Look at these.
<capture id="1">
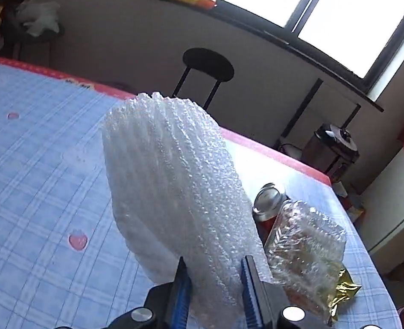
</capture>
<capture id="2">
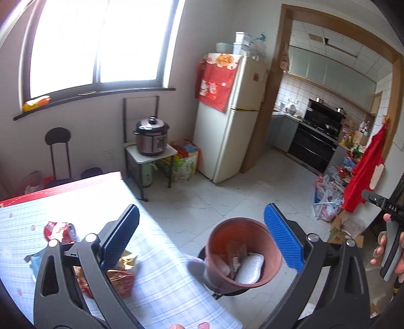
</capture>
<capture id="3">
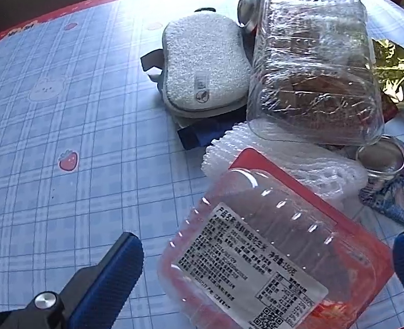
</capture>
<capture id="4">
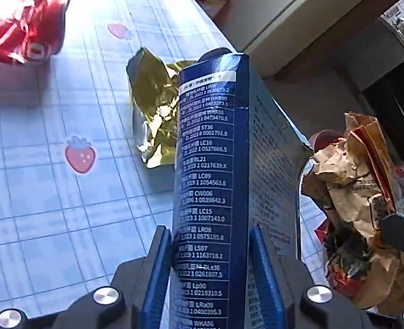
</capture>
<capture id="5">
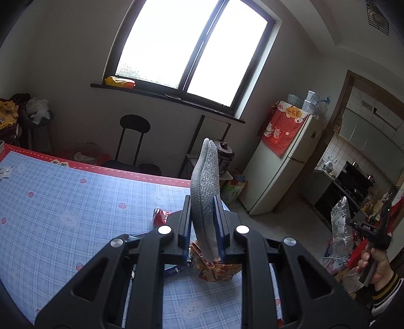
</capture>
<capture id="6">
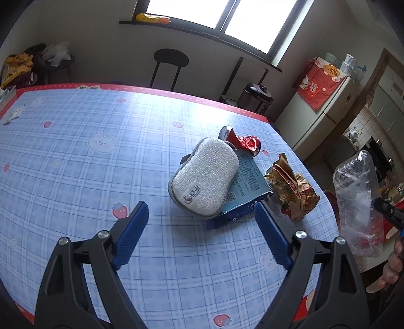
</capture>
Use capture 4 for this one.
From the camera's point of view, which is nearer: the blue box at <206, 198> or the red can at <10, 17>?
blue box
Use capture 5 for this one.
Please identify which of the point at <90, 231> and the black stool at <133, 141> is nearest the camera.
point at <90, 231>
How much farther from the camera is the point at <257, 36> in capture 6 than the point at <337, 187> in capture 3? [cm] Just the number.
89.7
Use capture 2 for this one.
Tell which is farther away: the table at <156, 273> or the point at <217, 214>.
point at <217, 214>
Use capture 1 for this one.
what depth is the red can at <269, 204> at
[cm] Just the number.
36.3
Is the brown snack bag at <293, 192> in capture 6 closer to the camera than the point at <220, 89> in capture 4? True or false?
false
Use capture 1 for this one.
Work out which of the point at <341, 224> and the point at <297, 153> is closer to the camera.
point at <341, 224>
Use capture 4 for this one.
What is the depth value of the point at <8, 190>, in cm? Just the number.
18.3
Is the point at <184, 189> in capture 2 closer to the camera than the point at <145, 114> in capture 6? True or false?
false
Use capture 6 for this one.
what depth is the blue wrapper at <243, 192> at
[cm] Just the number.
28.7
